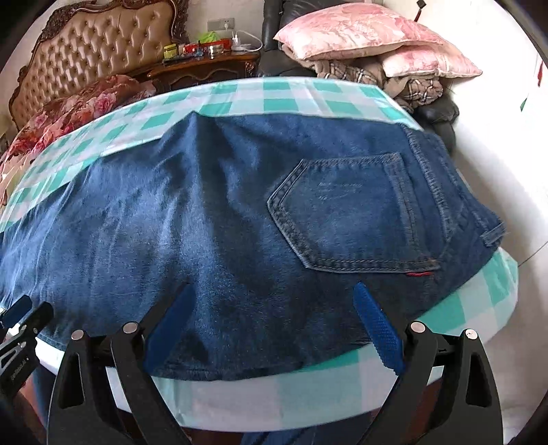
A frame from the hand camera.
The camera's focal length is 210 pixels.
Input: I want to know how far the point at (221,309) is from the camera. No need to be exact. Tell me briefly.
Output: The point at (221,309) is at a depth of 5 in.
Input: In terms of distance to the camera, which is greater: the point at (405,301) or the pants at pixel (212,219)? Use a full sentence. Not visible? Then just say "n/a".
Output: Given the point at (405,301) and the pants at pixel (212,219), the farther one from the lens is the pants at pixel (212,219).
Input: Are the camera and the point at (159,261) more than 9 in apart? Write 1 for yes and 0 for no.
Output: 0
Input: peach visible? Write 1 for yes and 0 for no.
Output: 0
